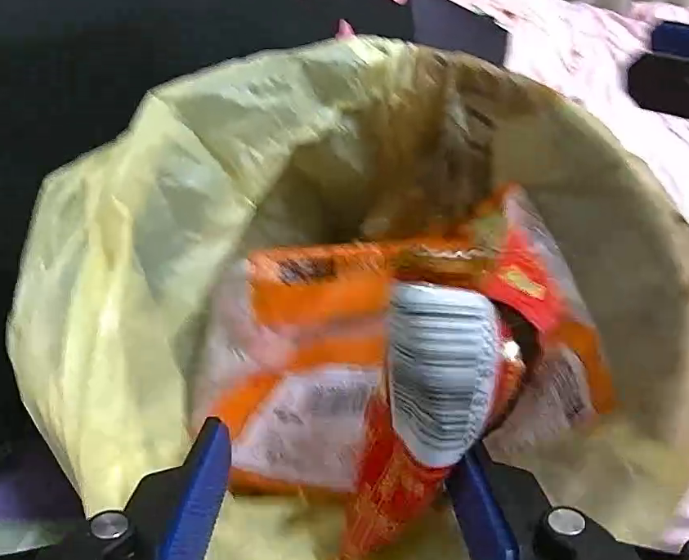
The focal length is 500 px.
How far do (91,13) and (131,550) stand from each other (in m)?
0.201

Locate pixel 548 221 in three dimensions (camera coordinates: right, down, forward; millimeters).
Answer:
(83, -25, 193)

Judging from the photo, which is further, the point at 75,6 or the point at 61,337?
the point at 75,6

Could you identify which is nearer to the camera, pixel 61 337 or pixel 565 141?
pixel 61 337

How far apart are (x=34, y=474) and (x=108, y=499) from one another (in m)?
0.117

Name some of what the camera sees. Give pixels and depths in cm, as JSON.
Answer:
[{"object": "yellow bag", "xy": [140, 244], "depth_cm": 15.4}, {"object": "barcode", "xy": [420, 405], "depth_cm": 9.0}]

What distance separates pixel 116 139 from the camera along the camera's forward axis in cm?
18.9

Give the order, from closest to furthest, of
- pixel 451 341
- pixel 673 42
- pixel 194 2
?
pixel 451 341 → pixel 673 42 → pixel 194 2

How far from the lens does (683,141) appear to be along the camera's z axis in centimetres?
84.2

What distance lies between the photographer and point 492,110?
19.8cm

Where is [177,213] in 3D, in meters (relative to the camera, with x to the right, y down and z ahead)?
(-0.057, -0.023, 0.166)

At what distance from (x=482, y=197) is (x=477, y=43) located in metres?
0.716

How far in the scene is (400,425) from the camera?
0.094m

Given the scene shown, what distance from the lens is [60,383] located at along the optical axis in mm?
122

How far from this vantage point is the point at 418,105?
20.3cm

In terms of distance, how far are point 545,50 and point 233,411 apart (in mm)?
1014

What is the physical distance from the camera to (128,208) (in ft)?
0.509

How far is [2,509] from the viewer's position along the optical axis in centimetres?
16.9
